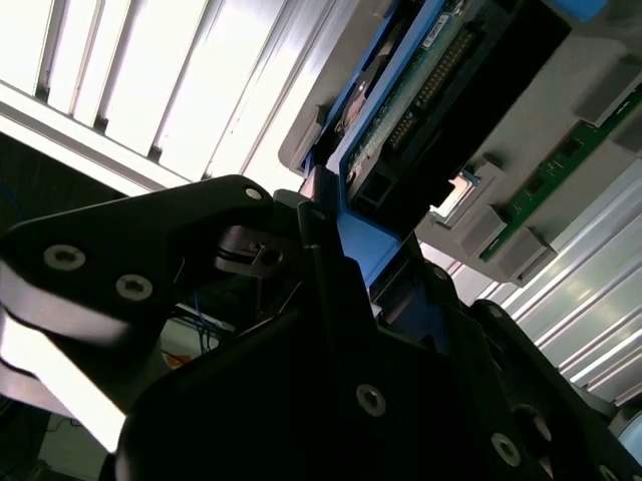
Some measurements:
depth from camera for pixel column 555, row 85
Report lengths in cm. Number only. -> 23
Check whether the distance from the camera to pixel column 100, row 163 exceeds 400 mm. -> Nope.
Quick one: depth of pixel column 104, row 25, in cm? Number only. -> 24
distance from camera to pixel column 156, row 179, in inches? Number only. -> 11
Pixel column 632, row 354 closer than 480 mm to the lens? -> Yep.
